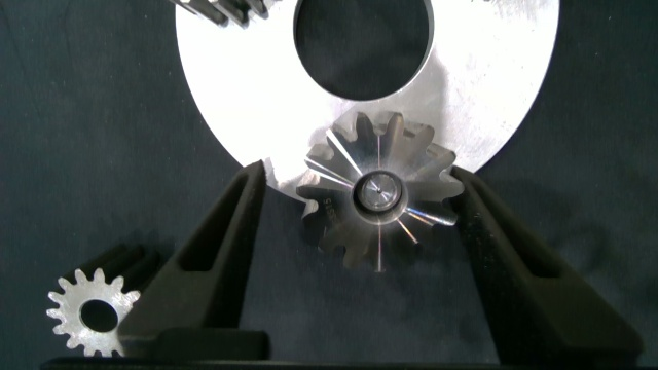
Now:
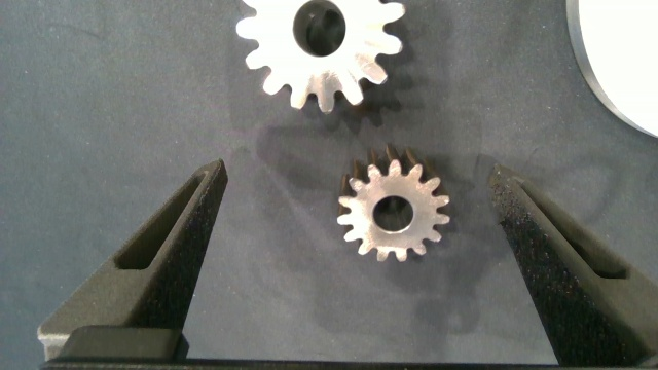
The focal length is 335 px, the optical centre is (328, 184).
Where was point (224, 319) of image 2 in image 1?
out of view
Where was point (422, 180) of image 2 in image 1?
[126, 281]
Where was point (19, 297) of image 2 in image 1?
out of view
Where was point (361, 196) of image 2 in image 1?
[65, 310]
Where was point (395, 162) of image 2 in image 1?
[79, 274]
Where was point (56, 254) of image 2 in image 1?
out of view
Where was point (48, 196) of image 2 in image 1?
out of view
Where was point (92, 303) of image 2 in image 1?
on the gripper
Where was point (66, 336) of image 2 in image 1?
on the gripper
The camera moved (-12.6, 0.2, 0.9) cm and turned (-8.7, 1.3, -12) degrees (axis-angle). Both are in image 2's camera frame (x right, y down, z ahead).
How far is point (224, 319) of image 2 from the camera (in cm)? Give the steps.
In image 1: out of view, so can't triangulate
Depth ≈ 18.4 cm
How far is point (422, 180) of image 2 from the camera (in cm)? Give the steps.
In image 1: (126, 281)
Lens distortion: small
Corrected for the turn = (126, 281) rotated by (8.7, -1.3, 12) degrees = (110, 185)
Shift in x = 110 − 422 = -312 px
Pixels from centre = 110 − 328 = -218 px
Depth = (focal length × move right − pixels from centre × move ahead) ÷ shift = (335 × (-12.6) − (-218) × 0.9) ÷ (-312) = (-4221 − (-196.2)) ÷ (-312) = -4024.8 ÷ (-312) = 12.9 cm
